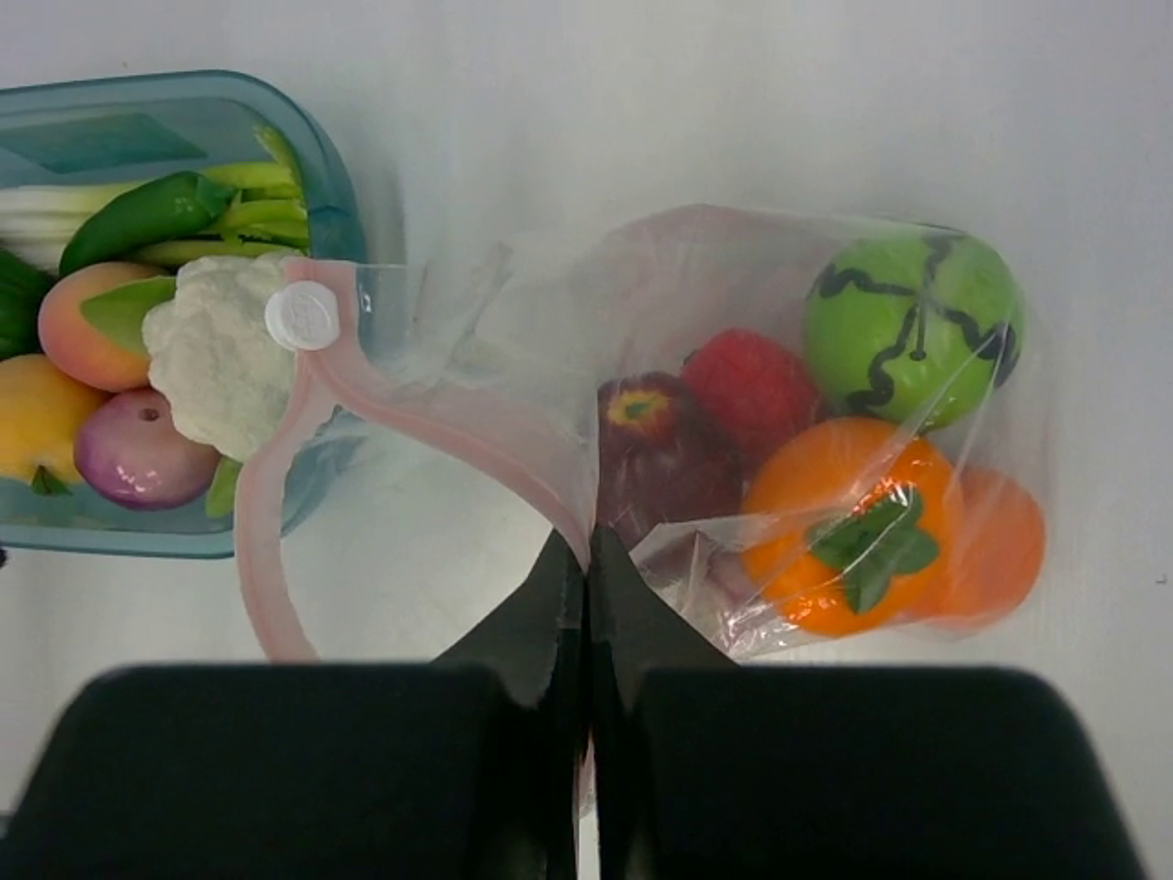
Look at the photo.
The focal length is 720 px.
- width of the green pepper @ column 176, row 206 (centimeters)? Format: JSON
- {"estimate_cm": 2.9}
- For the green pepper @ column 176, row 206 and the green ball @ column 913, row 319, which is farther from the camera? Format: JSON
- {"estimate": "green pepper"}
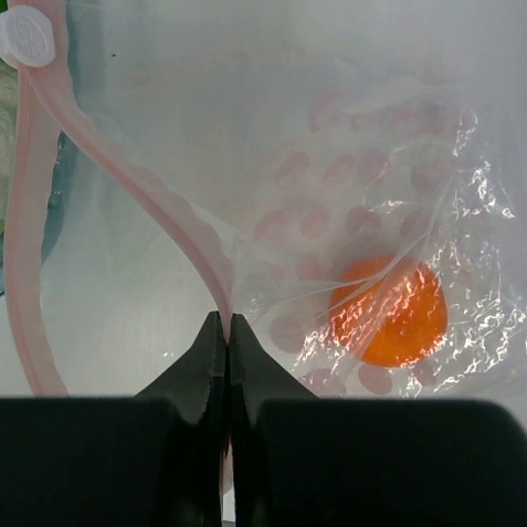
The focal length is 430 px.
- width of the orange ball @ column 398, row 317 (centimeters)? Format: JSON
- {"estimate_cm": 7.7}
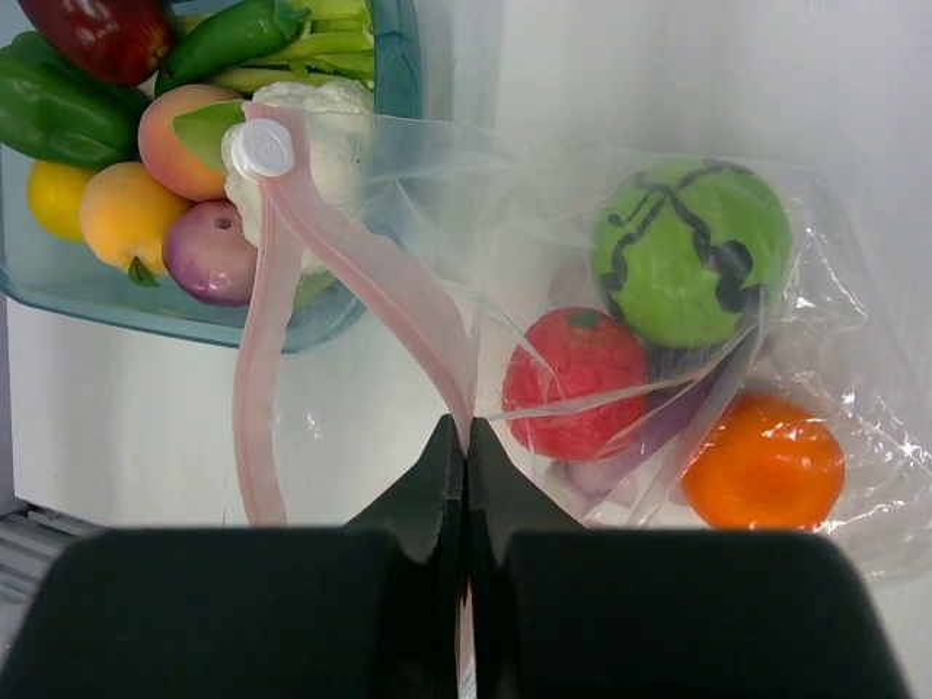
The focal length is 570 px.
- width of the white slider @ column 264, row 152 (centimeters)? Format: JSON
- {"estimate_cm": 1.5}
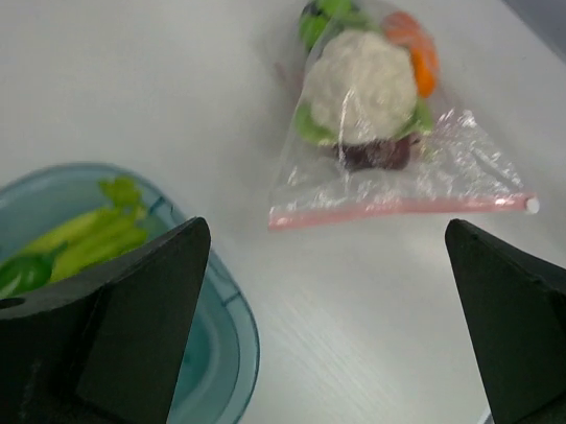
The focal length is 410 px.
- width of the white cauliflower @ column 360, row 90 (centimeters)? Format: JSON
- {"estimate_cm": 10.4}
